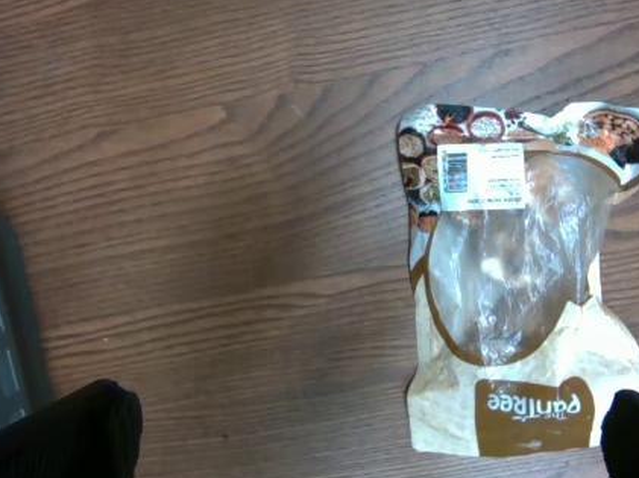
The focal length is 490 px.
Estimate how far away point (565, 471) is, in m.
0.333
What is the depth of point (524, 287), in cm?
28.8
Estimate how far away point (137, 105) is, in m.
0.318
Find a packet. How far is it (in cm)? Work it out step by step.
Position in the image: (518, 176)
Endpoints: (529, 113), (533, 453)
Apparent span = sqrt((533 - 529)^2 + (453 - 113)^2) = 340 px
Actual span: about 20.6 cm
Depth = focal length * actual span / apparent span = 490 * 20.6 / 340 = 29.7 cm
